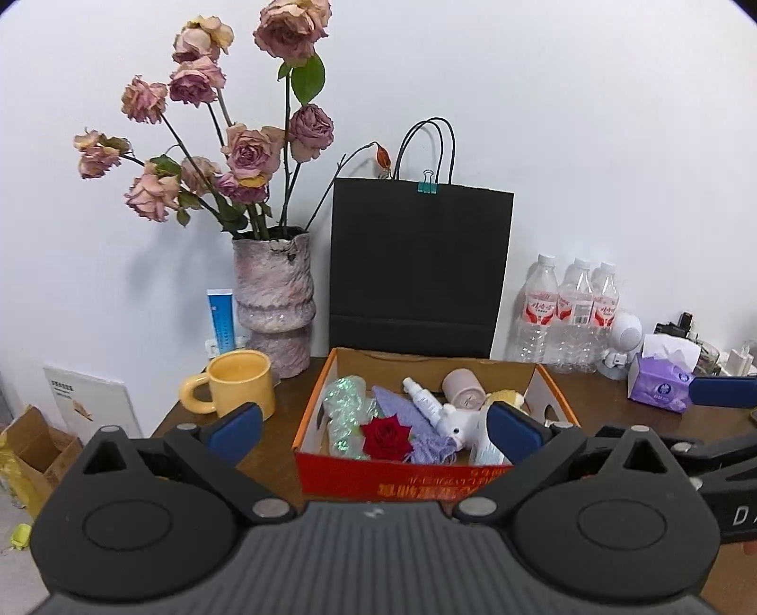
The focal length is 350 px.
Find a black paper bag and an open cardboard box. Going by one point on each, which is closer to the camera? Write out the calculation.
Black paper bag: at (417, 269), depth ≈ 50.3 cm
Open cardboard box: at (402, 478), depth ≈ 33.7 cm
Comparison: 33.7 < 50.3
Closer: open cardboard box
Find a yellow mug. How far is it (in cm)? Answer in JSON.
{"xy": [236, 390], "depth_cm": 44.2}
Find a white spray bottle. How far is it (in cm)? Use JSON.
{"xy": [423, 402], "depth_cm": 49.3}
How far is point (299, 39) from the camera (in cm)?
24.8
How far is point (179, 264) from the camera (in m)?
0.638
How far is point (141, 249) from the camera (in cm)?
62.8
